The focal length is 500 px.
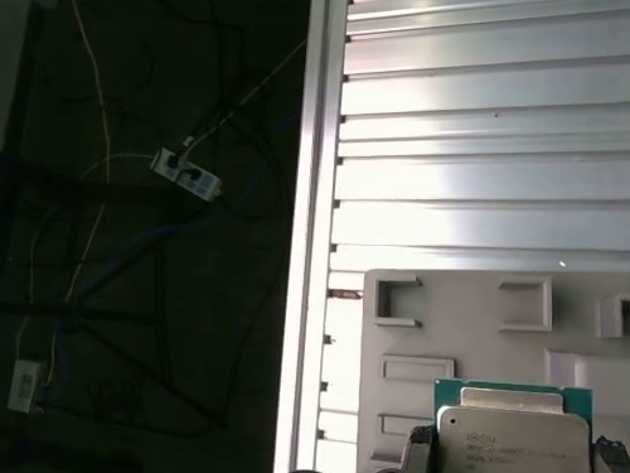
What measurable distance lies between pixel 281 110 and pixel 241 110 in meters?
0.124

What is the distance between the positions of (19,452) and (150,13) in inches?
55.55

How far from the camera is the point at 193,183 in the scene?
1441mm

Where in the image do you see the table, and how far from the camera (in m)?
[517,218], 0.404 m

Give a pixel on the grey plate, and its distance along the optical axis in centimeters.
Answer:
(479, 319), 38.9 centimeters

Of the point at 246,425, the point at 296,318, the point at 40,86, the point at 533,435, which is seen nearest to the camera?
the point at 533,435

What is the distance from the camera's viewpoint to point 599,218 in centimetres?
38.6

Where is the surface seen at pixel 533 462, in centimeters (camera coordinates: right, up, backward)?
(6.6, -6.8, -14.5)

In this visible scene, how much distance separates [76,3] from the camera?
1744mm

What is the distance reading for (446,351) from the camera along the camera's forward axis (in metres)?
0.391

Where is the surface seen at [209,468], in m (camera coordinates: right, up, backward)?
(-0.272, -0.600, -1.253)

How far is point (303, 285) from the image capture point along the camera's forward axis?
441 mm

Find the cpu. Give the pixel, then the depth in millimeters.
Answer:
[510,464], 147 millimeters

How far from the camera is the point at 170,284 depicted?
54.96 inches

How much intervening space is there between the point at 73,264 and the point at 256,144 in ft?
2.201

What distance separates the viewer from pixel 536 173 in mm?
408

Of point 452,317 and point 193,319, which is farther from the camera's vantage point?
point 193,319

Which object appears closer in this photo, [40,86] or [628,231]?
[628,231]

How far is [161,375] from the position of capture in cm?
134.5

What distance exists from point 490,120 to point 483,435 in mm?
334
